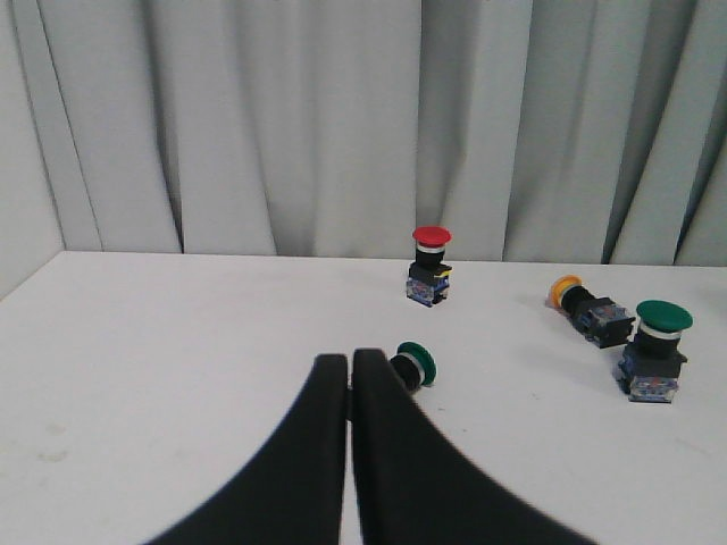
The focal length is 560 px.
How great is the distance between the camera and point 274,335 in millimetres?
531

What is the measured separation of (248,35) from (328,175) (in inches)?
6.69

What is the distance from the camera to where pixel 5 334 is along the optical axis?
53.3 centimetres

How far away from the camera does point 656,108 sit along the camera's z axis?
0.607 meters

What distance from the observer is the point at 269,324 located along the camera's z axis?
1.803ft

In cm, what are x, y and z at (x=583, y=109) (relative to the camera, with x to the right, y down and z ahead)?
(23.1, -14.5, 59.1)

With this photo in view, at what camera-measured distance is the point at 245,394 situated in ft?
1.488

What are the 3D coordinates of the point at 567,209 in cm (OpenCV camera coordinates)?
(23.7, -4.4, 65.2)

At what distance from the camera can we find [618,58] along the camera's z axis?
0.569 m

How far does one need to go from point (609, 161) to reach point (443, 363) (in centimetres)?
31.7

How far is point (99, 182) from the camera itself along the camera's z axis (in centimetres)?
65.3

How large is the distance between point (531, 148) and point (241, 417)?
433 millimetres

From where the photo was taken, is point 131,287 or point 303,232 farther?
point 303,232

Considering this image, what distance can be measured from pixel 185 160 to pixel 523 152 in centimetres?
38.9

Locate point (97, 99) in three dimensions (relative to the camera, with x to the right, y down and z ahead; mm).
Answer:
(-289, -160, 607)

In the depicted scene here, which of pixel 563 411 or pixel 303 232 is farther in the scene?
pixel 303 232

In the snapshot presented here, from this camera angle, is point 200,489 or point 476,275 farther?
point 476,275

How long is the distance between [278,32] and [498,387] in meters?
0.422

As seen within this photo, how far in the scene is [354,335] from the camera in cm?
53.2

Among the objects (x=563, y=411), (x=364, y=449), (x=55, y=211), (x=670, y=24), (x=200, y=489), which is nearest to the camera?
(x=364, y=449)

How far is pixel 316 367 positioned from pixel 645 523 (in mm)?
329

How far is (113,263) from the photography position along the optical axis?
26.32 inches

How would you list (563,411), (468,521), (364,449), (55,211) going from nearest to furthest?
(468,521) < (364,449) < (563,411) < (55,211)
